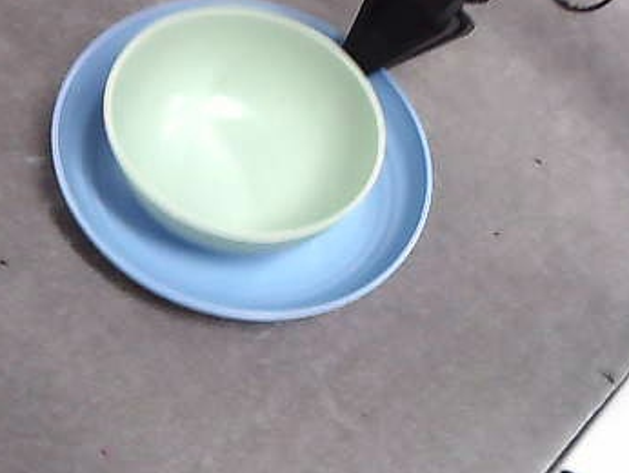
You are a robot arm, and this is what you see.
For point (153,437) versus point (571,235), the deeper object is point (571,235).
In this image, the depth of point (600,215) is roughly 22 inches.
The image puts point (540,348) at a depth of 18 inches.
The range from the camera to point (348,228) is 18 inches.
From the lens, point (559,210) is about 21 inches away.
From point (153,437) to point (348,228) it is 7 inches.
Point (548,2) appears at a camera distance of 27 inches.
